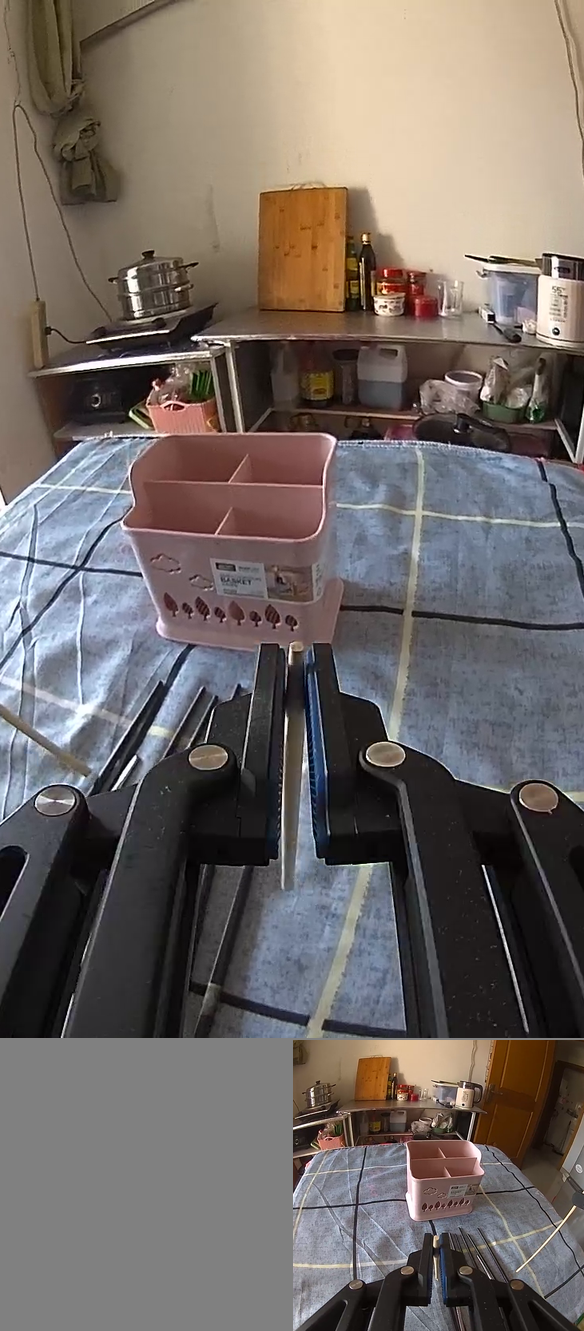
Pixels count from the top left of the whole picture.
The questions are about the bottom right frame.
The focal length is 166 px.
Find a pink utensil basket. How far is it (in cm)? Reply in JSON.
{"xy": [443, 1182], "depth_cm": 30.3}
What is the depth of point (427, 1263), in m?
0.086
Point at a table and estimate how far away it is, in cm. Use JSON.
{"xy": [345, 1222], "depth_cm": 31.6}
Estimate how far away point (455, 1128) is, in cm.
164.7
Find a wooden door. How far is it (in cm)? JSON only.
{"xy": [517, 1087], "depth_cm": 122.1}
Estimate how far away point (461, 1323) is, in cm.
20.3
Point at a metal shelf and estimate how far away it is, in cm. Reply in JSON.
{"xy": [412, 1105], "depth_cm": 117.9}
